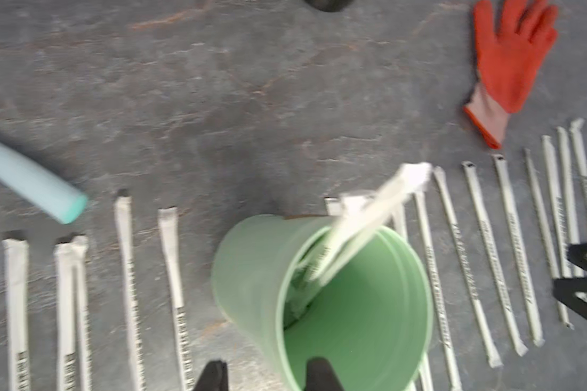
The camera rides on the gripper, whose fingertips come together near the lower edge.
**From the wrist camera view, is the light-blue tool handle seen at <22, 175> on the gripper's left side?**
Yes

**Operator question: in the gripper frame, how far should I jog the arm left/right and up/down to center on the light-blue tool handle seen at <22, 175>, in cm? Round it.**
Left by 17cm / down by 3cm

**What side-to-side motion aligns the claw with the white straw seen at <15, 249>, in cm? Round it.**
Left by 19cm

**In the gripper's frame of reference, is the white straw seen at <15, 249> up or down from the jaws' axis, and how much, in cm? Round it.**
Down by 9cm

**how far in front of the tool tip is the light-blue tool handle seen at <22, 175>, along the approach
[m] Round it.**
~0.17m

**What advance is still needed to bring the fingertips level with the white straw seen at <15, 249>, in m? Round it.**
~0.16m

